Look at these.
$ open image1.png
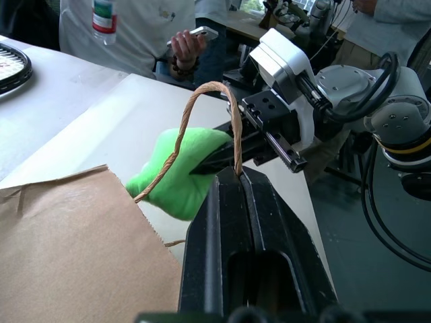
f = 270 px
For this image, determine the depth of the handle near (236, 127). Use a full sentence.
The distance from the camera to the handle near (236, 127) is 10 cm.
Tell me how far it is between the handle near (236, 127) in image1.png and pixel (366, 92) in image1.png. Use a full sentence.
The Euclidean distance from the handle near (236, 127) in image1.png to pixel (366, 92) in image1.png measures 19 cm.
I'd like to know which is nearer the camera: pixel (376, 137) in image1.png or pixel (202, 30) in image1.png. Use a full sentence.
Measured from the camera, the closer of pixel (376, 137) in image1.png and pixel (202, 30) in image1.png is pixel (376, 137) in image1.png.
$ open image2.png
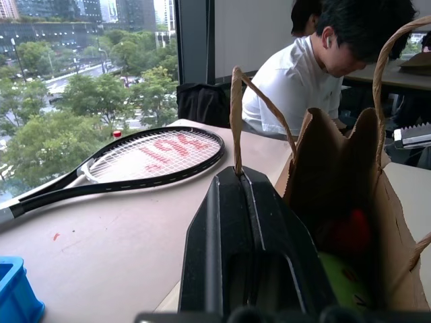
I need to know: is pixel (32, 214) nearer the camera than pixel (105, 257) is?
no
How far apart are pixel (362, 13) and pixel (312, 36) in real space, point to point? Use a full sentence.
Measured in 3D, the distance from pixel (362, 13) to pixel (312, 36) is 19 cm.
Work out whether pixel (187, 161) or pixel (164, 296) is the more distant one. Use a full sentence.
Comparing pixel (164, 296) and pixel (187, 161), the more distant object is pixel (187, 161).
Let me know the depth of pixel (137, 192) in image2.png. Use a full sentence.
Pixel (137, 192) in image2.png lies at roughly 51 cm from the camera.
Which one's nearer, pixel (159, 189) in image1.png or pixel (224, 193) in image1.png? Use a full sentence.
From the camera's viewpoint, the closer of pixel (159, 189) in image1.png and pixel (224, 193) in image1.png is pixel (224, 193) in image1.png.
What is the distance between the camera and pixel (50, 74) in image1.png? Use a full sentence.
The distance between the camera and pixel (50, 74) in image1.png comes out to 52 cm.
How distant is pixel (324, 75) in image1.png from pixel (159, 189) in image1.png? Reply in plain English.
Straight-line distance, pixel (159, 189) in image1.png to pixel (324, 75) in image1.png: 19 cm.
